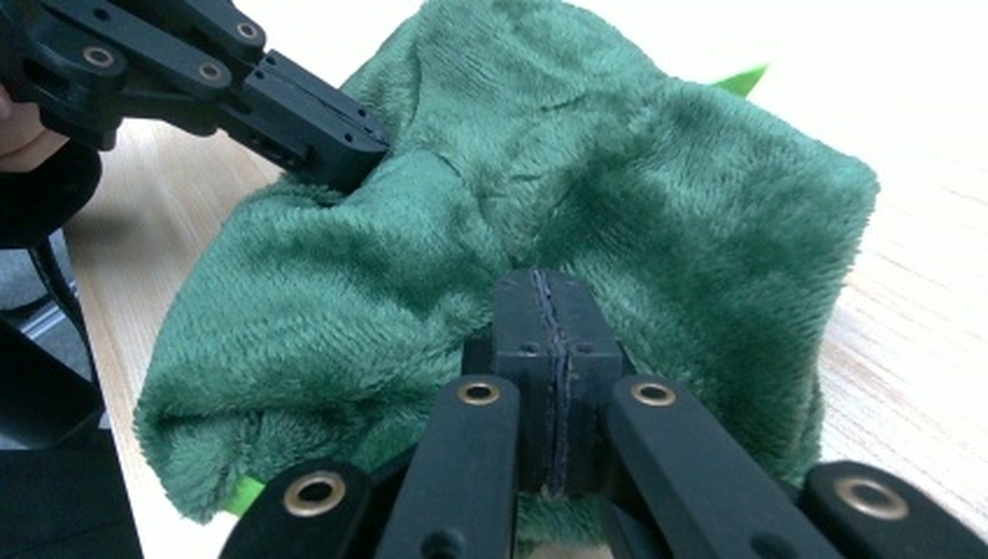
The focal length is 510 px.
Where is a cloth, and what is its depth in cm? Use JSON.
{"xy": [583, 150], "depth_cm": 12.4}
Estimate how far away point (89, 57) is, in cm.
10.9
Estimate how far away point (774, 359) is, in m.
0.095
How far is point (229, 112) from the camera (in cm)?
13.0
